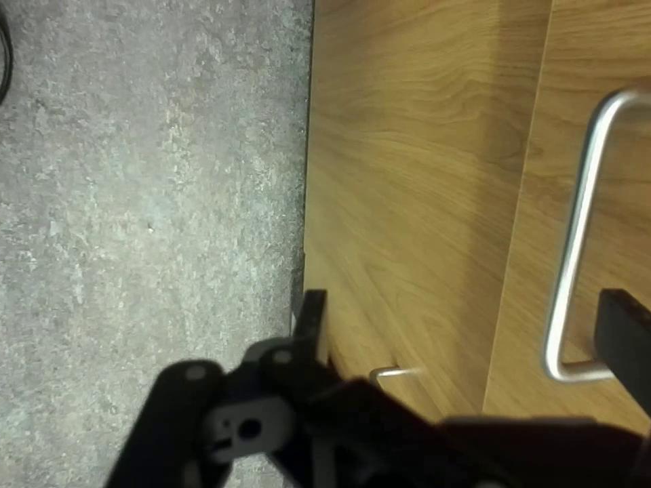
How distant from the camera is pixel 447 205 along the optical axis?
0.337 meters

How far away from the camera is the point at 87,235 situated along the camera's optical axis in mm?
865

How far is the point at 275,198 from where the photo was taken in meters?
0.915

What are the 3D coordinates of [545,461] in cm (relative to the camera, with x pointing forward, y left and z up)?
(8.4, -3.8, -3.8)

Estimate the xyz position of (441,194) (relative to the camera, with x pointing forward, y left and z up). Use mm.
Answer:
(344, -82, 35)

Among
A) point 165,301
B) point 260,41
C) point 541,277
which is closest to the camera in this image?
point 541,277

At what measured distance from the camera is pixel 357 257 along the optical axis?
53.9 cm

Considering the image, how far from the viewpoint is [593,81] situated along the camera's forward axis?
0.202 m

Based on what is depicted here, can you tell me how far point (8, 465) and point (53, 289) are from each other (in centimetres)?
36.3

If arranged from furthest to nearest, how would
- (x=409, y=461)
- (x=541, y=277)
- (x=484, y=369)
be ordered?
(x=484, y=369)
(x=541, y=277)
(x=409, y=461)

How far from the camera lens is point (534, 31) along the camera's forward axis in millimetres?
246

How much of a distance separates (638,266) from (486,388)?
127 millimetres

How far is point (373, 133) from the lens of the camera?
48.1 cm

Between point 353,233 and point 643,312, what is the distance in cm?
42.8

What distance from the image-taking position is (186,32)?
804mm

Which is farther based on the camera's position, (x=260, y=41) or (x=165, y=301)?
(x=165, y=301)

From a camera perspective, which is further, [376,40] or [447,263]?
[376,40]

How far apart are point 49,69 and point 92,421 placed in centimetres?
63.0

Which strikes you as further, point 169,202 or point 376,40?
point 169,202

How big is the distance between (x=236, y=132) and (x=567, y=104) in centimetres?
71.0

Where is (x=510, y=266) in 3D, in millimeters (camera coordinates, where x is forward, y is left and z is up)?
(256, -98, -12)

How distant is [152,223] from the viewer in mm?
883

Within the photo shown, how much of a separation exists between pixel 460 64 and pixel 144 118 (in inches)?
25.35
